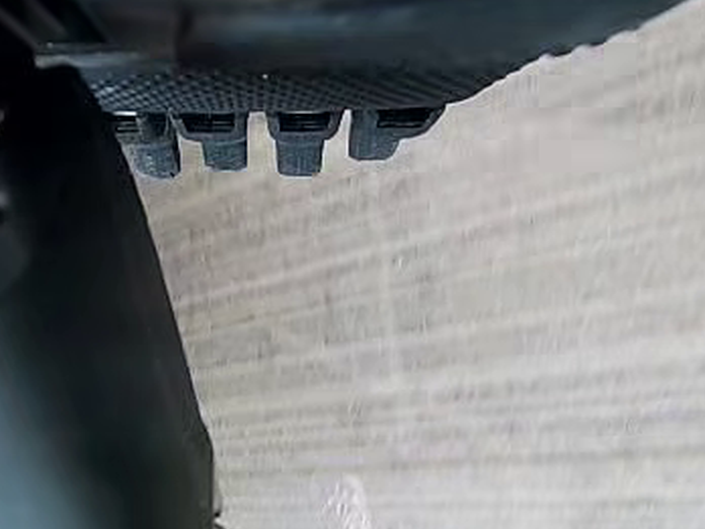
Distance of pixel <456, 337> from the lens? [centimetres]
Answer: 66.9
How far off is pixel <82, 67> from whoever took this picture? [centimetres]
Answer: 6.1
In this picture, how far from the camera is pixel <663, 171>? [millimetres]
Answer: 611
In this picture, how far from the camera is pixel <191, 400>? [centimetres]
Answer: 6.6
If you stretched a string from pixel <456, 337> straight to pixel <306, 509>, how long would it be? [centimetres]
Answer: 26.7
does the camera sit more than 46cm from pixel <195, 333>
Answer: yes
